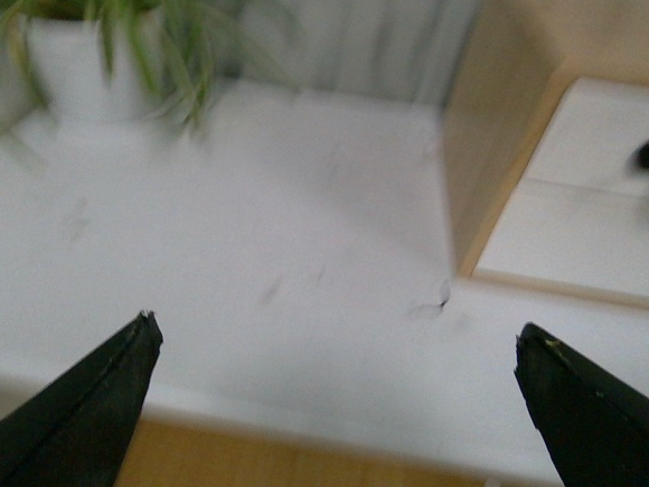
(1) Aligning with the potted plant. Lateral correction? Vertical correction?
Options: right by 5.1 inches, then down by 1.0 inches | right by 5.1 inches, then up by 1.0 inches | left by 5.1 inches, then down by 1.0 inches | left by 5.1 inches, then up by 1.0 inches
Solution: left by 5.1 inches, then up by 1.0 inches
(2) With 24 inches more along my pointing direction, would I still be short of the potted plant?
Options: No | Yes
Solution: No
